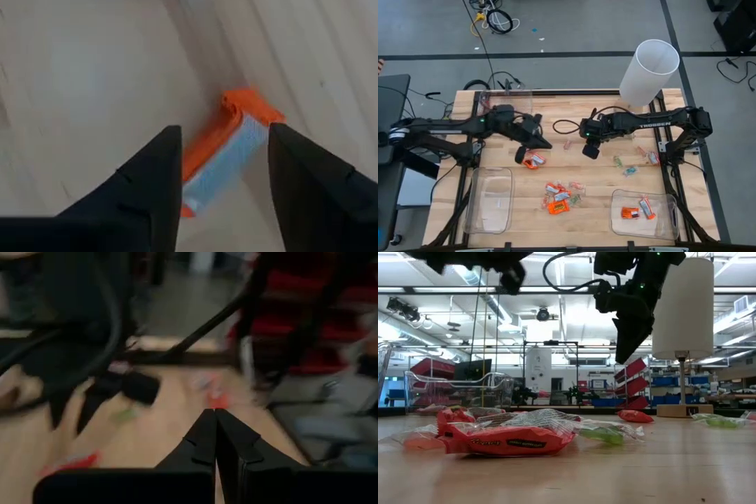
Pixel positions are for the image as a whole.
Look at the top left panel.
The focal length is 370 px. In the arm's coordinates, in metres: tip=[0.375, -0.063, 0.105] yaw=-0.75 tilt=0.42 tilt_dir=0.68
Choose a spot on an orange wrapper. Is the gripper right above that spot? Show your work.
Orange wrapper: at (226, 157)
Going straight down, the gripper lands at: (187, 120)
Offset right in the image ≈ 0.021 m
Offset up in the image ≈ -0.021 m
Image right, in the arm's axes = (cos(yaw), sin(yaw)) = (cos(-0.75), sin(-0.75)) = (0.732, -0.682)
Image up, in the arm's axes = (-sin(yaw), cos(yaw)) = (0.682, 0.732)
Move = offset right * image right + offset up * image up = 0.021 * (0.732, -0.682) + (-0.021) * (0.682, 0.732) = (0.001, -0.030) m
New position = tip + move = (0.375, -0.063) + (0.001, -0.030) = (0.376, -0.093) m
Length of the move = sqrt(0.001^2 + (-0.030)^2) = 0.030 m
Lined up (within 0.02 m)? 0.030 >= 0.02, so no
